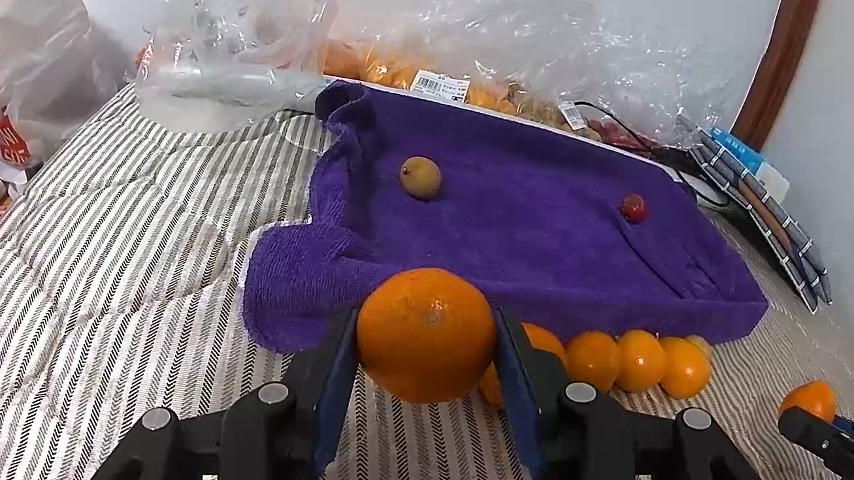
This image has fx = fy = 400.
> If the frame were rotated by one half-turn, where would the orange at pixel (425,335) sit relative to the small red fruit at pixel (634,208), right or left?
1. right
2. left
1
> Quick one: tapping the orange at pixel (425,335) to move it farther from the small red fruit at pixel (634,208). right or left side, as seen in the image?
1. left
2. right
2
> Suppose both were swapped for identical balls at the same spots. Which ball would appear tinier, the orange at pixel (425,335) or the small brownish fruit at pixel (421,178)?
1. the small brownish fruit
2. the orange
1
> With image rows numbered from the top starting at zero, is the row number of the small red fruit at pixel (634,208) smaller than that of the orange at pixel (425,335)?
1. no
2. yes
2
